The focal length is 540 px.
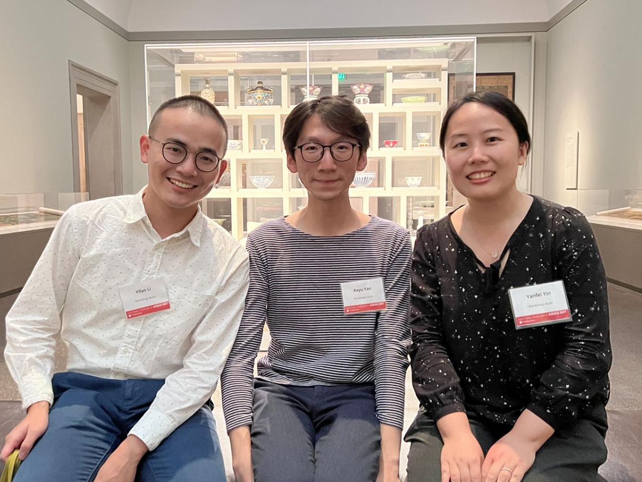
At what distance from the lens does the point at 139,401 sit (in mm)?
1342

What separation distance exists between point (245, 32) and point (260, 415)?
7.52m

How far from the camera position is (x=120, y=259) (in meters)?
1.41

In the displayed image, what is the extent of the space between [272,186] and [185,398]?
331cm

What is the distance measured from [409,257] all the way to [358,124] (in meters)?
0.41

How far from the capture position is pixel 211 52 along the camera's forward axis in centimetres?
448

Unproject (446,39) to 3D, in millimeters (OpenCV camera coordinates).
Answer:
(1065, -1707, 4640)

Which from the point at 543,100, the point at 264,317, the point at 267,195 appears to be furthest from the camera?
the point at 543,100

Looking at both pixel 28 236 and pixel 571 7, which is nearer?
pixel 28 236

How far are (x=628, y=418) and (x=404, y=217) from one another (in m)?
3.06

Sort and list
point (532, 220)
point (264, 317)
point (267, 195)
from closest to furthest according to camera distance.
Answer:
1. point (532, 220)
2. point (264, 317)
3. point (267, 195)

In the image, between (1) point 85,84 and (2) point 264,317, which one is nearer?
(2) point 264,317

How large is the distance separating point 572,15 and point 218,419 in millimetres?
7148

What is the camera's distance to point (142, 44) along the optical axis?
26.7ft

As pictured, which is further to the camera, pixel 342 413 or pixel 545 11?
pixel 545 11

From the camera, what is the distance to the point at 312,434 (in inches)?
53.9

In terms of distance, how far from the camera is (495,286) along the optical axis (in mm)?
1286

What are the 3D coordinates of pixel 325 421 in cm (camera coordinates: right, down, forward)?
(1, 46, 139)

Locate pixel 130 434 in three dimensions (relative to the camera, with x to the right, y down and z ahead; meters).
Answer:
(-0.44, 0.44, 1.24)

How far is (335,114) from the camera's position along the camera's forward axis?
148 centimetres

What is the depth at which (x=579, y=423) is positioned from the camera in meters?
1.24

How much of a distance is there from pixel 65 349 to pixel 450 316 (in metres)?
2.55

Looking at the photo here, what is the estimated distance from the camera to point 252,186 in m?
4.50
